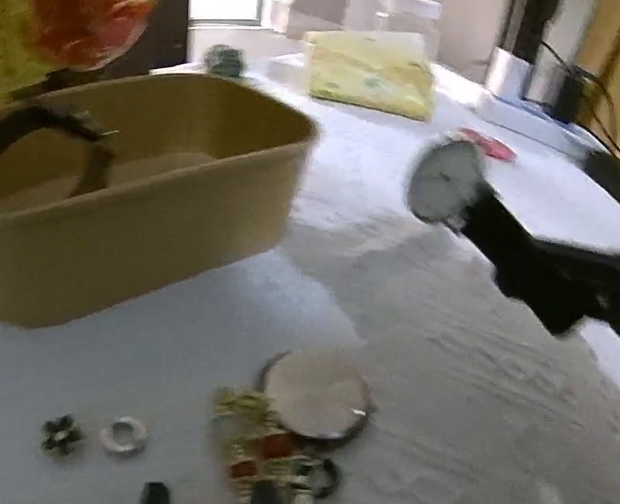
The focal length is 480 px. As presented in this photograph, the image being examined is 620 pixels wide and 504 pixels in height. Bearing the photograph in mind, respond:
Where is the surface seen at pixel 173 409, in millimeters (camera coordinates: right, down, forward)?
(-44, 51, 145)

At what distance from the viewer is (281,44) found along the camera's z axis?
2.16 metres

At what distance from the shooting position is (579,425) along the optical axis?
0.606ft

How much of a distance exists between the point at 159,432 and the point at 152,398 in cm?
1.4

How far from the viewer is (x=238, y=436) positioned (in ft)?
0.47

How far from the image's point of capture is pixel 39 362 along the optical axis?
14.7cm

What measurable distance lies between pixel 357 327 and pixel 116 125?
17.1cm

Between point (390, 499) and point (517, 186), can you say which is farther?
point (517, 186)

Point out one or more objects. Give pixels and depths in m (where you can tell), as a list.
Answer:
- white ring [125,437]
- gold-and-red bracelet [251,451]
- round compact mirror [316,396]
- dark earring [60,439]: 0.119 m

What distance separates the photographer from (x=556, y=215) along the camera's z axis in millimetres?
352

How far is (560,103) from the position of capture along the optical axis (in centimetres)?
51.5

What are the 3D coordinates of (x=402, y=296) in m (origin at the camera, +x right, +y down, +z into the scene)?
(0.043, 0.019, 0.222)

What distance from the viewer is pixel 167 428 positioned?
5.47 inches

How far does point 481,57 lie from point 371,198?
220.1 cm

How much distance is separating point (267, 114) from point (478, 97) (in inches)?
15.04

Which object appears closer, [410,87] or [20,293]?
[20,293]

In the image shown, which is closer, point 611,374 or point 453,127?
point 611,374

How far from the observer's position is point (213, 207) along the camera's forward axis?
182 mm
